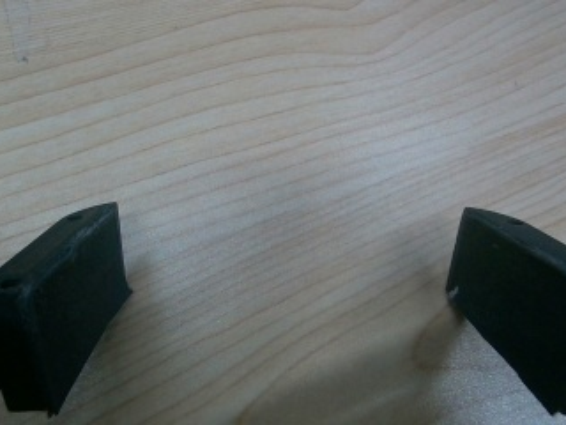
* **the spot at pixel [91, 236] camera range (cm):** 7.3
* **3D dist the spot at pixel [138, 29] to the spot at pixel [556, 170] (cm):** 15.0
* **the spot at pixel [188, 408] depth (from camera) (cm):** 8.7
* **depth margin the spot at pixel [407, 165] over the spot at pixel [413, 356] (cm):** 2.5
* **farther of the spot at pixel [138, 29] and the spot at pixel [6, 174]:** spot at pixel [138, 29]
